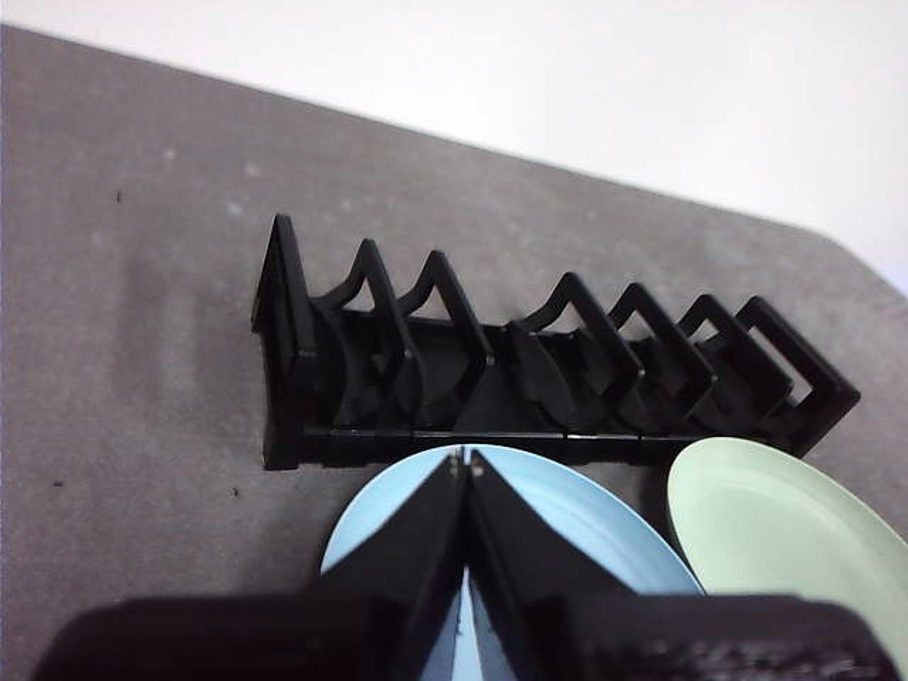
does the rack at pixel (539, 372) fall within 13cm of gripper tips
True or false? false
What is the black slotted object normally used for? It is normally used to hold dishes upright, often while they dry.
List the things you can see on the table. A black rack, a blue plate and a green plate.
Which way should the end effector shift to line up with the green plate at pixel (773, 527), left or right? right
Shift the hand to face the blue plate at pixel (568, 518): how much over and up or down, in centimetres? 5.7 to the right, 14.9 down
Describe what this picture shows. A black gripper is over a light blue plate, with a pale green plate beside it and an empty black dish rack behind them on a grey-brown surface.
